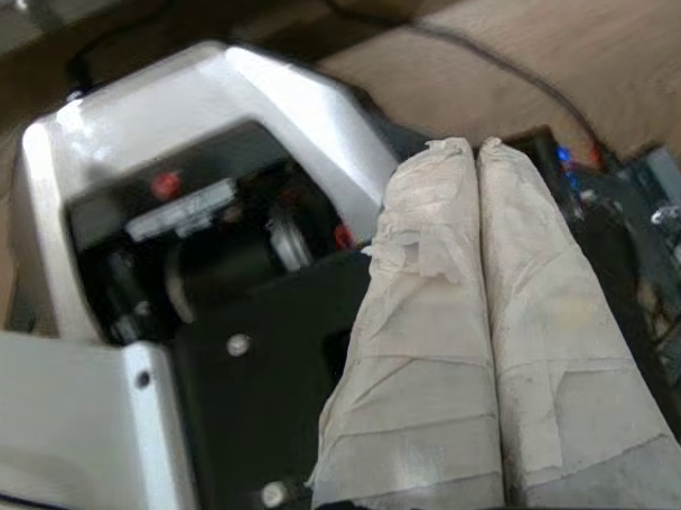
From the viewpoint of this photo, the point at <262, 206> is 815 mm away.
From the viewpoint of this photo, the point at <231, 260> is 865 mm away.
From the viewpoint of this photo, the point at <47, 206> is 834 mm away.
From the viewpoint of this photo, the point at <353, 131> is 776 mm away.
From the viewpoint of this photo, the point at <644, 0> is 894 mm away.
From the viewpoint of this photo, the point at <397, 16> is 939 mm away.
